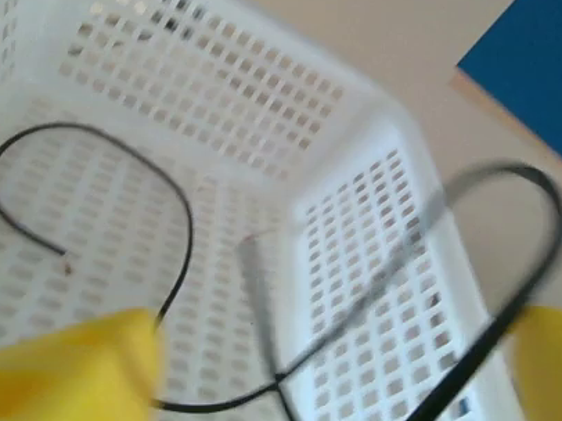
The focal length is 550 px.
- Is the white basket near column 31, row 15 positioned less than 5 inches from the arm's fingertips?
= No.
